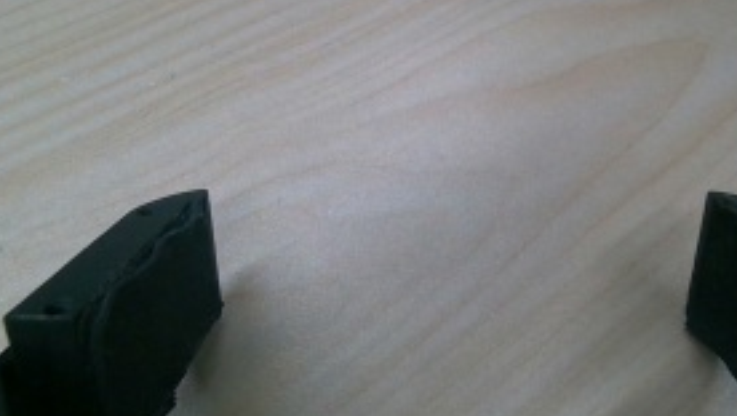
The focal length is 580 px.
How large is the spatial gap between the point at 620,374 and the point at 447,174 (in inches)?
1.86

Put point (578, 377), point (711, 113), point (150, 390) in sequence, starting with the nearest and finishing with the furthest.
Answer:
point (150, 390), point (578, 377), point (711, 113)

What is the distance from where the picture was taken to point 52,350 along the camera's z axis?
2.49 inches

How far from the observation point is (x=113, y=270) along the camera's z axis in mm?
71

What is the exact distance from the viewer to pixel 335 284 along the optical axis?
10.5 cm

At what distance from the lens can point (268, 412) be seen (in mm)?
96

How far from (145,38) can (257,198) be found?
0.051 metres

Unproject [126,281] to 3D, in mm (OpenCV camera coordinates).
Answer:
(-28, 9, 70)

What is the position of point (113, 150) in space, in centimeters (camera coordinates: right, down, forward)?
(-5.2, -1.2, 12.1)

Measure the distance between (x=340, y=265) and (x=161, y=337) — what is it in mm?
37

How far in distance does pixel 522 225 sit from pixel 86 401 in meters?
0.075

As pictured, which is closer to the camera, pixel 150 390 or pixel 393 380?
pixel 150 390

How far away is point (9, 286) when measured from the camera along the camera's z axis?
0.109 meters

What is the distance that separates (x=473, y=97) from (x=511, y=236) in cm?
3.2

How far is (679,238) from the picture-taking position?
0.342ft

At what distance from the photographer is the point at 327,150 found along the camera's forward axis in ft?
0.385

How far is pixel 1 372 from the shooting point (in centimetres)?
6.5

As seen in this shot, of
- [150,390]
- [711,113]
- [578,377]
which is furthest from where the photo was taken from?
[711,113]

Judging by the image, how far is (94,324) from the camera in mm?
65

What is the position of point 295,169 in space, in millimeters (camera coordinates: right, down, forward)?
(-14, -8, 116)

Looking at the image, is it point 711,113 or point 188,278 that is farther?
point 711,113
